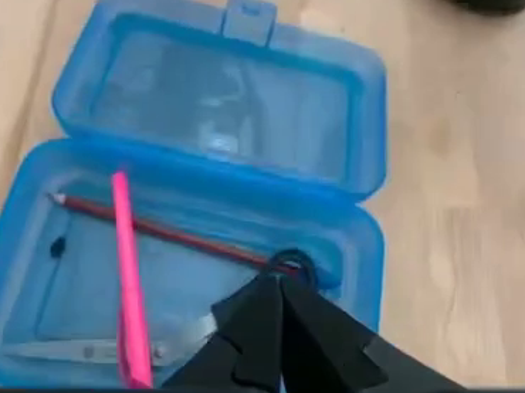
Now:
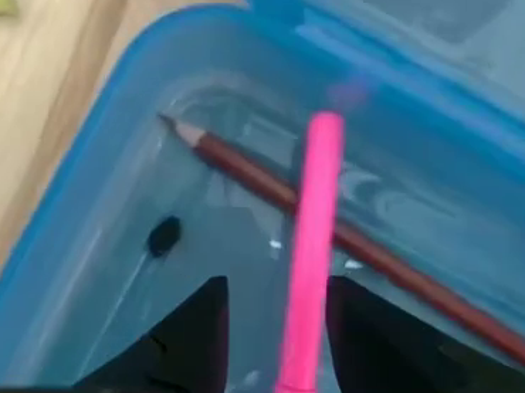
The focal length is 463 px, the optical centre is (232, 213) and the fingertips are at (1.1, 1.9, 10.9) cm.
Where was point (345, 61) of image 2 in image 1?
[118, 151]
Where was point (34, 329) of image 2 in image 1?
[2, 303]
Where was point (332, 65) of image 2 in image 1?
[112, 152]
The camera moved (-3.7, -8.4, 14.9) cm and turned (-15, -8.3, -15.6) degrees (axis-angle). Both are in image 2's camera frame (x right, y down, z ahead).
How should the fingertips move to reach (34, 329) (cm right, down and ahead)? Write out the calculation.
Match in image 1: (2, 303)
Lens distortion: small
Corrected for the turn = (2, 303) rotated by (15, 8.3, 15.6) degrees = (81, 128)
Parallax in y = 128 − 329 = -201 px
Pixels from centre = 128 − 213 = -85 px
Depth = (focal length × move down − pixels from centre × move ahead) ÷ parallax = (463 × (-8.4) − (-85) × 14.9) ÷ (-201) = (-3889.2 − (-1266.5)) ÷ (-201) = -2622.7 ÷ (-201) = 13.0 cm
Right of the camera = (x − centre x) × depth ÷ focal length = (34 − 232) × 13.0 ÷ 463 = -5.6 cm
Down from the camera = (y − centre y) × depth ÷ focal length = (329 − 213) × 13.0 ÷ 463 = 3.3 cm
From the fingertips = (right, down, depth) − fingertips = (-5.6, 3.3, 13.0) − (1.1, 1.9, 10.9) = (-6.7, 1.4, 2.1) cm
Would the fingertips close on that exact spot? no
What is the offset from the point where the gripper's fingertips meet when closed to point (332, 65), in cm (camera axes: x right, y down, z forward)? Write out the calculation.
Match in image 1: (112, 152)
Lens distortion: small
Corrected for the turn = (112, 152) rotated by (15, 8.3, 15.6) degrees = (213, 2)
Parallax in x = 213 − 332 = -119 px
Pixels from centre = 213 − 232 = -19 px
Depth = (focal length × move right − pixels from centre × move ahead) ÷ parallax = (463 × (-3.7) − (-19) × 14.9) ÷ (-119) = (-1713.1 − (-283.1)) ÷ (-119) = -1430 ÷ (-119) = 12.0 cm
Right of the camera = (x − centre x) × depth ÷ focal length = (332 − 232) × 12.0 ÷ 463 = 2.6 cm
Down from the camera = (y − centre y) × depth ÷ focal length = (65 − 213) × 12.0 ÷ 463 = -3.8 cm
From the fingertips = (right, down, depth) − fingertips = (2.6, -3.8, 12.0) − (1.1, 1.9, 10.9) = (1.5, -5.7, 1.1) cm
Would the fingertips close on that exact spot? no
